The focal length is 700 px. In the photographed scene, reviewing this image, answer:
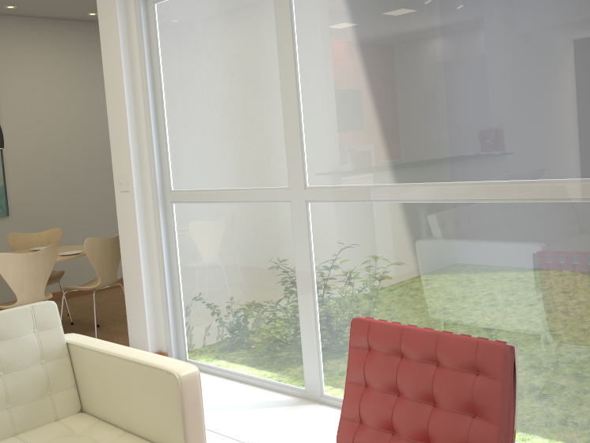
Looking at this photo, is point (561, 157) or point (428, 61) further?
point (428, 61)

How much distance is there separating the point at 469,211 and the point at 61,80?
5945 millimetres

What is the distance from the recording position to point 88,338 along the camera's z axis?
307cm

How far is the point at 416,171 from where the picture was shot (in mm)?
3513

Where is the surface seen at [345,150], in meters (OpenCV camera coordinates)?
(0.27, -0.38, 3.81)

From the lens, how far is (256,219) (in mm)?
4368

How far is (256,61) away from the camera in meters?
4.18

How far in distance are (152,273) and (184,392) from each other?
267cm

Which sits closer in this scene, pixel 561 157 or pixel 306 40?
pixel 561 157

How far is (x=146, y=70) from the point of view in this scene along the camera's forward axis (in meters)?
4.85

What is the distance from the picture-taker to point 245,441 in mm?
3703

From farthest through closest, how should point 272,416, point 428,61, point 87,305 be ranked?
1. point 87,305
2. point 272,416
3. point 428,61

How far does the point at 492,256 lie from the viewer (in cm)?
330

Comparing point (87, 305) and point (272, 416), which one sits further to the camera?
point (87, 305)

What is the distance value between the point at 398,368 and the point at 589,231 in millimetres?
1048

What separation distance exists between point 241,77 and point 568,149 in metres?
2.06

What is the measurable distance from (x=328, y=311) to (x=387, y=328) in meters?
1.39

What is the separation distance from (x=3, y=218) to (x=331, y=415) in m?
4.94

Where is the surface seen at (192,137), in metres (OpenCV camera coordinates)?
(-0.69, -0.57, 4.69)

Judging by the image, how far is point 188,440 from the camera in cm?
255

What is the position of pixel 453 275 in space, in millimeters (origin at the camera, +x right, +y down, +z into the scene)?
(769, 260, 3453)

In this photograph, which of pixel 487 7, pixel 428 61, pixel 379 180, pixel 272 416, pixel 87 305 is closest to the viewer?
pixel 487 7

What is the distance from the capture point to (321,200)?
13.0 feet
